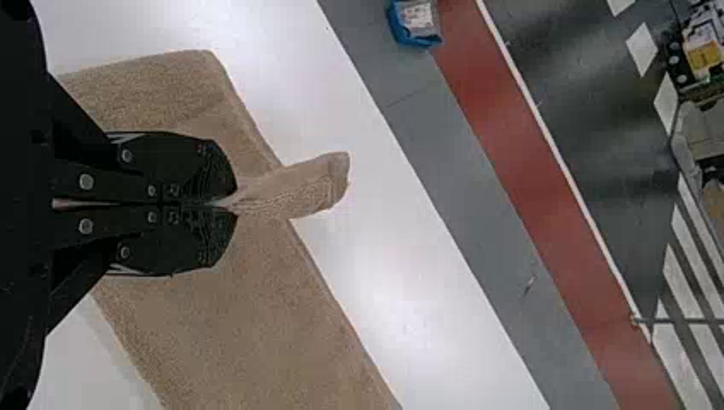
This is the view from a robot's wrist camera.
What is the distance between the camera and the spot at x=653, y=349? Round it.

The depth of the spot at x=653, y=349 is 288 cm.

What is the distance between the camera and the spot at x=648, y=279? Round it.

The depth of the spot at x=648, y=279 is 320 cm.

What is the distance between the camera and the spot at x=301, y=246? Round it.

The depth of the spot at x=301, y=246 is 36 cm.

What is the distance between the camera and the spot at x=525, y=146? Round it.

The depth of the spot at x=525, y=146 is 247 cm.

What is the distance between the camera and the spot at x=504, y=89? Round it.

The depth of the spot at x=504, y=89 is 249 cm.

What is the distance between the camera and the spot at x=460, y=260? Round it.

The depth of the spot at x=460, y=260 is 52 cm.

